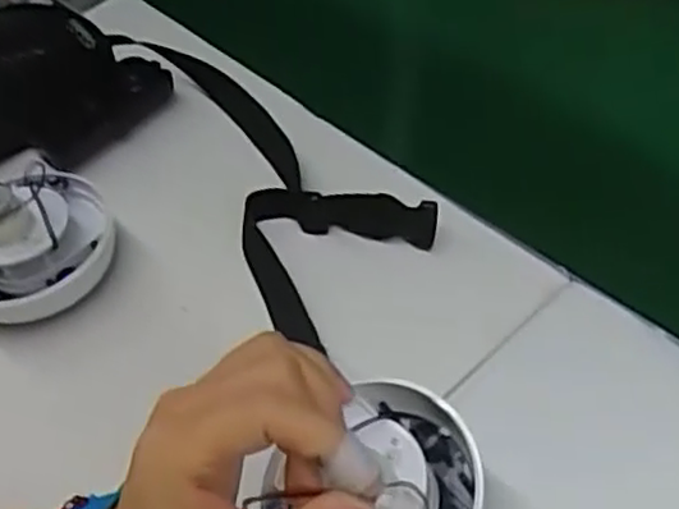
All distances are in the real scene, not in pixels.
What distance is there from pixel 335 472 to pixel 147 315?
30.7cm

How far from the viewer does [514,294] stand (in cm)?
52.8

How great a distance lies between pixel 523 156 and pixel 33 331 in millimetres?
637

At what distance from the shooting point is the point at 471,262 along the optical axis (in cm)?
54.3

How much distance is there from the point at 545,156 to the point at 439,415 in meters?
0.63

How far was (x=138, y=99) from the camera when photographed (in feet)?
2.23

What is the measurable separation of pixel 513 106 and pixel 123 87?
1.491 ft

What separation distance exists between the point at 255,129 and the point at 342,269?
5.68 inches

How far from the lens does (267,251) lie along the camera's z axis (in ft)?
1.81

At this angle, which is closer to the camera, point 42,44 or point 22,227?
point 22,227

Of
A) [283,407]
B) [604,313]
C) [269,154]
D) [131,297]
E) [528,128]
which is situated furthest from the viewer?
[528,128]

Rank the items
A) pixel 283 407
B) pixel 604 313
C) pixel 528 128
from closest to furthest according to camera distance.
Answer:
1. pixel 283 407
2. pixel 604 313
3. pixel 528 128

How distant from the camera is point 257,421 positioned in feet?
0.91

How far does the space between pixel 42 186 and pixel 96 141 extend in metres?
0.08

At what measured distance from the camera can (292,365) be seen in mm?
303

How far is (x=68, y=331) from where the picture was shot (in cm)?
54.1

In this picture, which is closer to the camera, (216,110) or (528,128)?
(216,110)

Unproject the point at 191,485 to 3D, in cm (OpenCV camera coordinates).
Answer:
(-4.8, 7.5, 28.6)

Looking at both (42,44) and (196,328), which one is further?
(42,44)

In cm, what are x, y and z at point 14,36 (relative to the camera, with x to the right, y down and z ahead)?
(-23.2, -15.6, 62.9)

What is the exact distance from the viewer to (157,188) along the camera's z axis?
61.6 cm

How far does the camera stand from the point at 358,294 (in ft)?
1.84

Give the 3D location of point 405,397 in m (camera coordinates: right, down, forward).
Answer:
(0.033, 0.070, 0.429)
